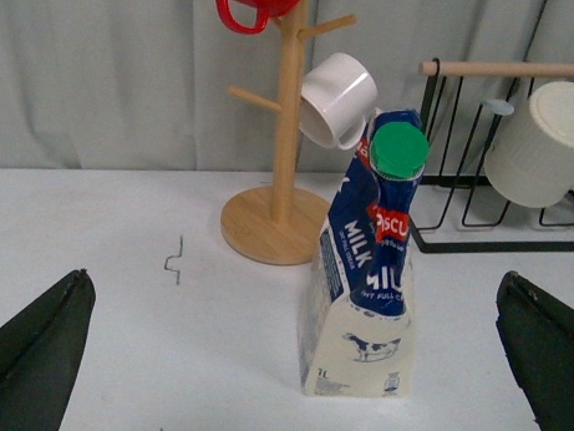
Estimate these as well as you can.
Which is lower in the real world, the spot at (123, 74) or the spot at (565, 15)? spot at (123, 74)
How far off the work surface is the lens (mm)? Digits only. 333
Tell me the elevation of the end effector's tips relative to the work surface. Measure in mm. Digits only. 261
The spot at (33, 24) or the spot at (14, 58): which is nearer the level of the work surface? spot at (14, 58)
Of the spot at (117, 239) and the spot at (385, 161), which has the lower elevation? spot at (117, 239)
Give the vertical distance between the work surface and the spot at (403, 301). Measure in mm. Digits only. 120
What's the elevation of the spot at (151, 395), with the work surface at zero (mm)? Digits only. 0
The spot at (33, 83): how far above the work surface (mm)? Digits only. 121
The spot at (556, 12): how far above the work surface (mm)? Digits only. 209
